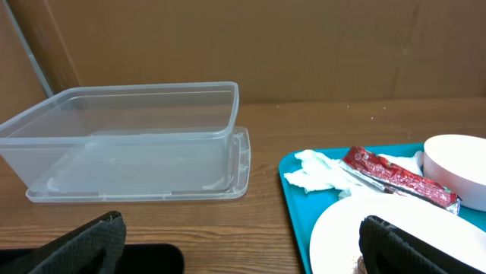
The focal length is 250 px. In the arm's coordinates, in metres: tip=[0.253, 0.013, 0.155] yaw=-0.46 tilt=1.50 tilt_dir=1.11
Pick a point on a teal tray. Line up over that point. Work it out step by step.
Teal tray: pixel (307, 205)
Spot straight below the gripper: below the picture
Offset right in the picture ≈ 0.076 m
Offset up in the picture ≈ 0.164 m
Picture right, in the arm's axes = (cos(yaw), sin(yaw)) = (cos(-0.46), sin(-0.46)) = (0.896, -0.444)
Picture up, in the arm's axes = (-sin(yaw), cos(yaw)) = (0.444, 0.896)
Move = offset right · picture right + offset up · picture up = 0.076 · (0.896, -0.444) + 0.164 · (0.444, 0.896) = (0.141, 0.113) m
Goal = tip + move = (0.253, 0.013) + (0.141, 0.113) = (0.394, 0.126) m
Distance to move = √(0.141² + 0.113²) = 0.181 m
Lined up to begin with (within 0.02 m)? 0.181 ≥ 0.02, so no
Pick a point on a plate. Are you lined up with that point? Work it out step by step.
Plate: pixel (422, 219)
Spot straight below the gripper: below the picture
Offset right in the picture ≈ 0.192 m
Offset up in the picture ≈ 0.122 m
Picture right, in the arm's axes = (cos(yaw), sin(yaw)) = (cos(-0.46), sin(-0.46)) = (0.896, -0.444)
Picture up, in the arm's axes = (-sin(yaw), cos(yaw)) = (0.444, 0.896)
Move = offset right · picture right + offset up · picture up = 0.192 · (0.896, -0.444) + 0.122 · (0.444, 0.896) = (0.226, 0.024) m
Goal = tip + move = (0.253, 0.013) + (0.226, 0.024) = (0.479, 0.037) m
Distance to move = √(0.226² + 0.024²) = 0.227 m
Lined up (within 0.02 m)? 0.227 ≥ 0.02, so no
